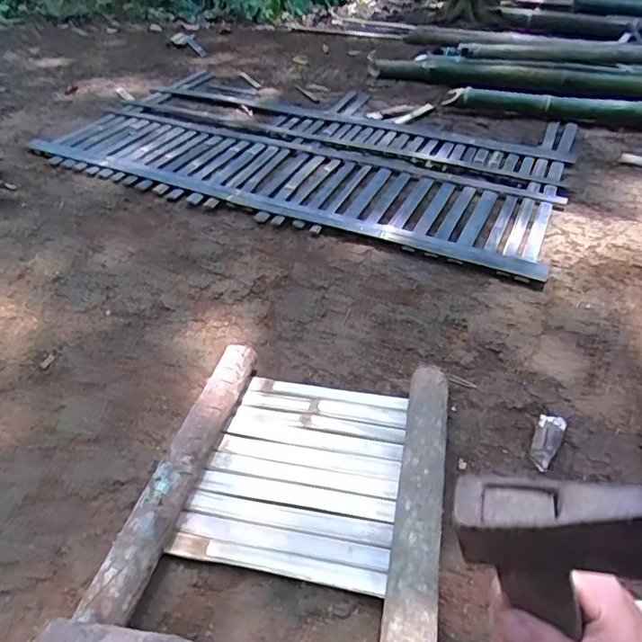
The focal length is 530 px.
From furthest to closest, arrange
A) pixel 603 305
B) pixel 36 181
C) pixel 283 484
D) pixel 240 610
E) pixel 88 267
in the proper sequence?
pixel 36 181 > pixel 88 267 > pixel 603 305 > pixel 283 484 > pixel 240 610

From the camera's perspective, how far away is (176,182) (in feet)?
4.749

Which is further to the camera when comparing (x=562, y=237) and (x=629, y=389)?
(x=562, y=237)

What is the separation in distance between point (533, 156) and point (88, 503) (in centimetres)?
141.9

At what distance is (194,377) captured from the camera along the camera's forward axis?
1002 mm

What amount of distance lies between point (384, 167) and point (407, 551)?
1.133 meters

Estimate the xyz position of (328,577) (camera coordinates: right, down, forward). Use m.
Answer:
(0.010, 0.343, 0.712)

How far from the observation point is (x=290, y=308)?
44.09 inches

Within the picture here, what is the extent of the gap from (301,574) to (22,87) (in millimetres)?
2162

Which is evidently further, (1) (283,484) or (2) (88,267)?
(2) (88,267)

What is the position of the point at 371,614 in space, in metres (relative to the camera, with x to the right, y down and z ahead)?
(0.066, 0.381, 0.692)

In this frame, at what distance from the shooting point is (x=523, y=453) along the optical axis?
0.862 m

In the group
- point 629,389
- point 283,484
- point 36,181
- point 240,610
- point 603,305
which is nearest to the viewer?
point 240,610

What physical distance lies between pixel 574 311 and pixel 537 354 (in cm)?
16.1

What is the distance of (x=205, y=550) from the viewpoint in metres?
0.734

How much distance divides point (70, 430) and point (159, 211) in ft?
2.280

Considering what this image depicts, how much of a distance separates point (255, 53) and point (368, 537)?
227.7 cm

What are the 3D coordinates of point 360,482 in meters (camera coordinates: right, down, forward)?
(0.060, 0.247, 0.815)

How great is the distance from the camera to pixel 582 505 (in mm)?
232

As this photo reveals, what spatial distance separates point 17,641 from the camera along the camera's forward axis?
2.245 ft

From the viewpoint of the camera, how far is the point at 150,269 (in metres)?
1.208

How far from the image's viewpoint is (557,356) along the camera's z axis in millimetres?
1005

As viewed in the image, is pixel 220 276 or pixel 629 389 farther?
pixel 220 276
